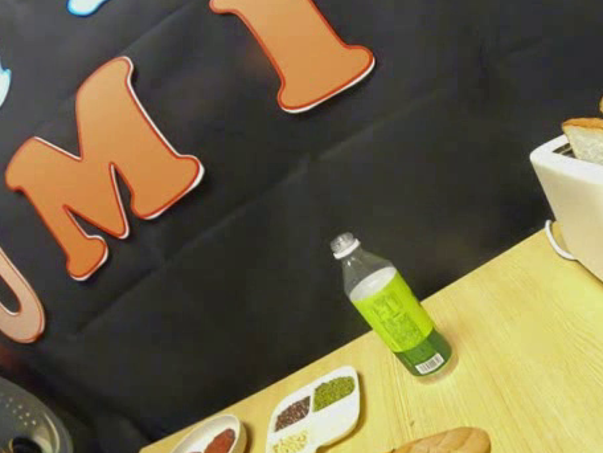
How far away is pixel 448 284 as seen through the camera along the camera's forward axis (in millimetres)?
676

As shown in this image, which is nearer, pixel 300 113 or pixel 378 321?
pixel 378 321

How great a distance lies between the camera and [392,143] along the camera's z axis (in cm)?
63.3

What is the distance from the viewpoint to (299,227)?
0.686 m

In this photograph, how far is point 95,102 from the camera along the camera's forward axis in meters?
0.662

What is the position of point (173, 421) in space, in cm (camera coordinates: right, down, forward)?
(-31.8, 47.5, 83.6)

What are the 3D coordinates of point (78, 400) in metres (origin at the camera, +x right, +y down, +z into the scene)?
(-0.659, 0.499, 0.967)

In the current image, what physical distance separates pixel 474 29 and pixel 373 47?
6.42 inches

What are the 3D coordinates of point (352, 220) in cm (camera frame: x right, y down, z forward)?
(8.1, -1.1, 67.1)

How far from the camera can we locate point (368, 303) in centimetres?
42.5

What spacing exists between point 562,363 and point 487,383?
8.3 cm

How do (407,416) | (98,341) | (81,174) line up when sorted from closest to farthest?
(407,416) < (81,174) < (98,341)

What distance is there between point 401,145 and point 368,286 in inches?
12.17

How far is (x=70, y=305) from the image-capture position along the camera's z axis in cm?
78.2

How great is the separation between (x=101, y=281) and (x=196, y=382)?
293 millimetres

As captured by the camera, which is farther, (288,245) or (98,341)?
(98,341)

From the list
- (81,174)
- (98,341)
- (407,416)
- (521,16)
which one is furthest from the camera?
(98,341)

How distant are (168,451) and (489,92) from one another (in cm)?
97.5

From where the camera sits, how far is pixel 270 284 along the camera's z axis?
2.349 feet

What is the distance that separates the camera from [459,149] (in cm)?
61.8

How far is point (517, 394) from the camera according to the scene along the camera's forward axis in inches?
12.78

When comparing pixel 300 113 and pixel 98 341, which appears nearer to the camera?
pixel 300 113

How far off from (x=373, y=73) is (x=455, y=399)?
20.73 inches
